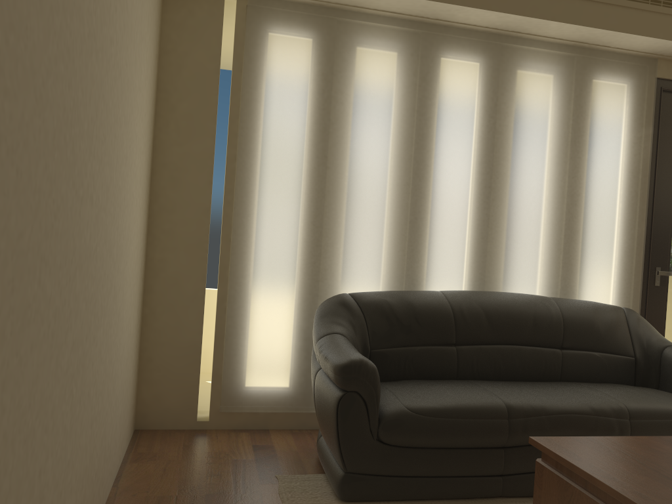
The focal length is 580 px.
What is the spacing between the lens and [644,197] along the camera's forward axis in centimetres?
404

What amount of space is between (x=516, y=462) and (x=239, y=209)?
2024 mm

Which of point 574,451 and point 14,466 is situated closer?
point 14,466

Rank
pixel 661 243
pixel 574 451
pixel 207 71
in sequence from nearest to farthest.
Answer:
pixel 574 451
pixel 207 71
pixel 661 243

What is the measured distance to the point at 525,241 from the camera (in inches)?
152

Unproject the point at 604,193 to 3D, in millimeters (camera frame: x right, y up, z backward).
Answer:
(1836, 397, -3977)

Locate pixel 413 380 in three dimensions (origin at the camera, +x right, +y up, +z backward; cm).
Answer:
(41, -69, -310)

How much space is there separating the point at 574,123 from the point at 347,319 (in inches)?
82.3

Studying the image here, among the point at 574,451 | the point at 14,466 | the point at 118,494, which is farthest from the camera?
the point at 118,494

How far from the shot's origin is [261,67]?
347cm

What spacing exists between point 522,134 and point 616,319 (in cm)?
132

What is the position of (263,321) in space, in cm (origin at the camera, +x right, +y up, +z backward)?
(-44, -42, -350)

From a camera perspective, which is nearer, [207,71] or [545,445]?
[545,445]

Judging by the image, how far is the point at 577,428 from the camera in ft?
9.11

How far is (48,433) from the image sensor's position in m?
1.42

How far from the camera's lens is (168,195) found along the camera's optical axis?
3387 millimetres

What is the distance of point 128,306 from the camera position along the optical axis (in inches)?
109

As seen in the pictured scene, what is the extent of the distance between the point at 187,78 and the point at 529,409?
258 cm

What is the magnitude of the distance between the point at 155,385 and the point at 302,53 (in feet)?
7.08

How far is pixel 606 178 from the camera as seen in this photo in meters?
3.98

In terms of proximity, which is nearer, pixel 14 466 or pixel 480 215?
pixel 14 466

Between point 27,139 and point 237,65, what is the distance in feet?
8.19

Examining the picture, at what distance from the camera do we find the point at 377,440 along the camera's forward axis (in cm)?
261
